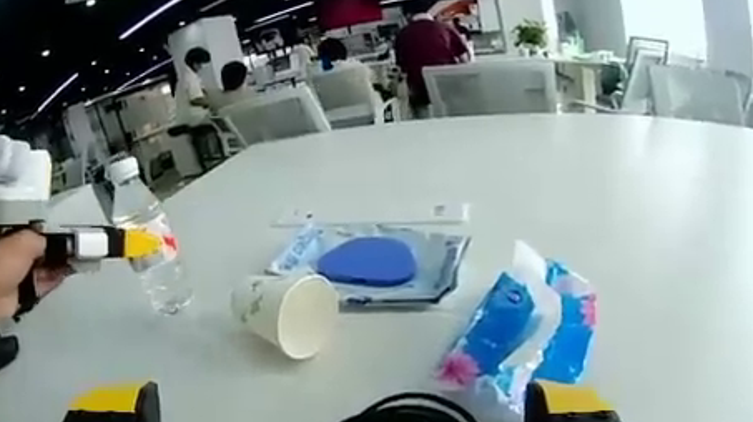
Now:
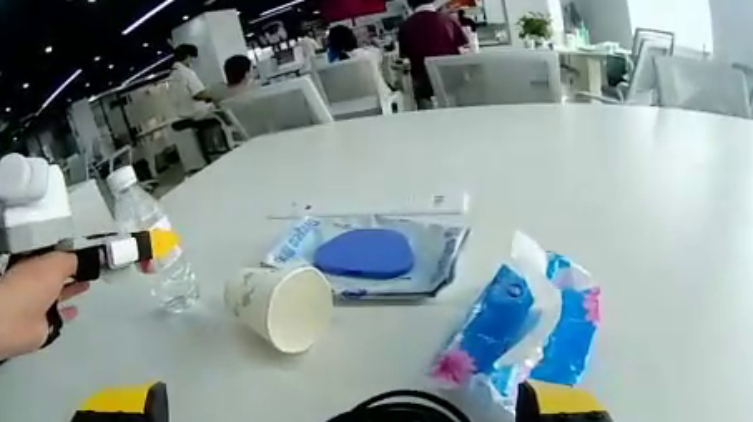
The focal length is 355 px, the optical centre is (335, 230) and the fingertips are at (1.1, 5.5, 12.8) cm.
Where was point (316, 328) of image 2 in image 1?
[324, 334]
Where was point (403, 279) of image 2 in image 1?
[405, 287]
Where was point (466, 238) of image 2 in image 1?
[467, 247]
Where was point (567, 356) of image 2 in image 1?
[566, 359]
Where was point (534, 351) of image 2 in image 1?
[535, 354]
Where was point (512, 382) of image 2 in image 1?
[516, 384]
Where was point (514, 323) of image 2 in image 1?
[515, 328]
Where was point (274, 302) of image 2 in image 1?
[284, 309]
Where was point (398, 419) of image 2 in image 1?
[406, 421]
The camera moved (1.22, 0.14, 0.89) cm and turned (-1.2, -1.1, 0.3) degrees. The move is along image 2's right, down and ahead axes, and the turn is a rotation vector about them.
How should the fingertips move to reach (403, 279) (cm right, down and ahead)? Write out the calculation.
In image 1: (405, 287)
Lens distortion: too large to triangulate
Depth by eye ≈ 33.1 cm
Right of the camera = (x - centre x) * depth / focal length = (403 - 335) * 33.1 / 355 = 6.3 cm
Down from the camera = (y - centre y) * depth / focal length = (279 - 230) * 33.1 / 355 = 4.6 cm
From the fingertips = (right, down, depth) - fingertips = (6.3, 4.6, 33.1) - (1.1, 5.5, 12.8) = (5.2, -0.9, 20.3) cm
Is that point where the fingertips would close? no
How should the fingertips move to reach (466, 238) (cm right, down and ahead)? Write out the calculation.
In image 1: (467, 247)
Lens distortion: small
Without the rotation = (467, 247) rotated by (1.2, 1.1, -0.3) degrees = (475, 239)
Parallax in x = 475 - 466 = 9 px, too small to triangulate
Depth by eye ≈ 34.3 cm
Right of the camera ≈ 13.3 cm
Down from the camera ≈ 0.8 cm
From the fingertips = (right, down, depth) - fingertips = (13.3, 0.8, 34.3) - (1.1, 5.5, 12.8) = (12.2, -4.7, 21.5) cm
Is that point where the fingertips would close? no
